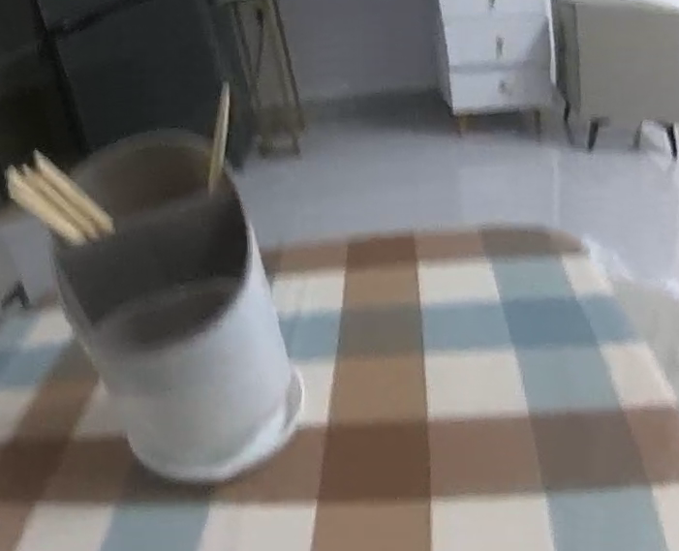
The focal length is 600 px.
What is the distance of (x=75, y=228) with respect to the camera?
31.9 centimetres

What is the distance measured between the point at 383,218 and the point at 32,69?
132.5 cm

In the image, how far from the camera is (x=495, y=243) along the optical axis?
1.756 ft

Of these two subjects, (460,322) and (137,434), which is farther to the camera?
(460,322)

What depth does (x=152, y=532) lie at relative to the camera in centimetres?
30.4

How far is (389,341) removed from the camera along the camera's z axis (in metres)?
0.43

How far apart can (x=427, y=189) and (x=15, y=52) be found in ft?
4.74

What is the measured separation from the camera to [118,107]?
179.1cm

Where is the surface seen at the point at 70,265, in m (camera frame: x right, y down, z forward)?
(-0.148, -0.011, 0.311)

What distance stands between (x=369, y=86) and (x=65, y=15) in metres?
1.18

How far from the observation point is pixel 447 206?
1.48 meters

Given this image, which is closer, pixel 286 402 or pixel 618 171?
pixel 286 402

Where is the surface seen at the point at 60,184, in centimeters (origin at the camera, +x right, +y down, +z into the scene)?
(-15.6, -5.9, 31.4)

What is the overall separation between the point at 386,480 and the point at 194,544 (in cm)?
11.3

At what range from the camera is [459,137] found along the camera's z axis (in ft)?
6.36

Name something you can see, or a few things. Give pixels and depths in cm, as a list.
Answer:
- bench [464, 428]: 34.3 cm
- white divided holder [194, 351]: 28.3 cm

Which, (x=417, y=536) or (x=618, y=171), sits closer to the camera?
(x=417, y=536)

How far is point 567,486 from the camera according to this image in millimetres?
294
